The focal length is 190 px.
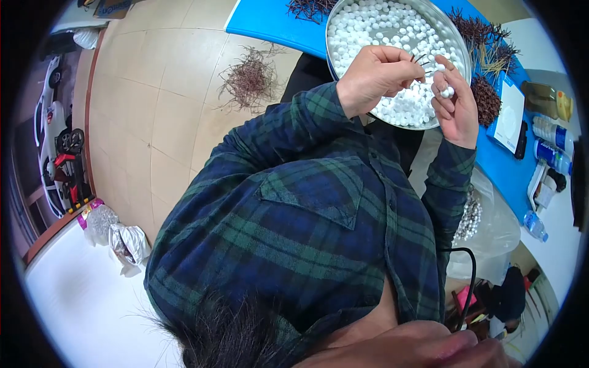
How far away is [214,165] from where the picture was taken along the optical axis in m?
0.23

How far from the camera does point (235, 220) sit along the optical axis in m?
0.15

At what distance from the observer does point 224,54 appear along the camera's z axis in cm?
84.6

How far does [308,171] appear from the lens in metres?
0.19

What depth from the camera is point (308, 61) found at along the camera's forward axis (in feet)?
1.38

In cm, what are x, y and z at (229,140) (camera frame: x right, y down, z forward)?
(-10.5, -6.6, 27.1)

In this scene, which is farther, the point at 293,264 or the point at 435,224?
the point at 435,224

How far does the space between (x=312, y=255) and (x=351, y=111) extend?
166 millimetres

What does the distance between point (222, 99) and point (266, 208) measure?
1061mm

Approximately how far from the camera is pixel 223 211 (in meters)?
0.16

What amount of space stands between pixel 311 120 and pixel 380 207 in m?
0.13

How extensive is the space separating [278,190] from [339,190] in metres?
0.06

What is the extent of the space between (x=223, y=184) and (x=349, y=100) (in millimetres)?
166

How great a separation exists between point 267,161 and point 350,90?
6.17 inches

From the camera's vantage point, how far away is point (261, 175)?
200 mm

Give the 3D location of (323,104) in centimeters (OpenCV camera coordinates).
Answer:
(2.8, -9.1, 20.3)

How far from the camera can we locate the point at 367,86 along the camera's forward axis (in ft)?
0.56

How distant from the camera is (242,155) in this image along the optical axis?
0.852ft

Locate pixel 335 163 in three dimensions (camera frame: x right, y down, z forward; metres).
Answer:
(0.040, -0.022, 0.204)
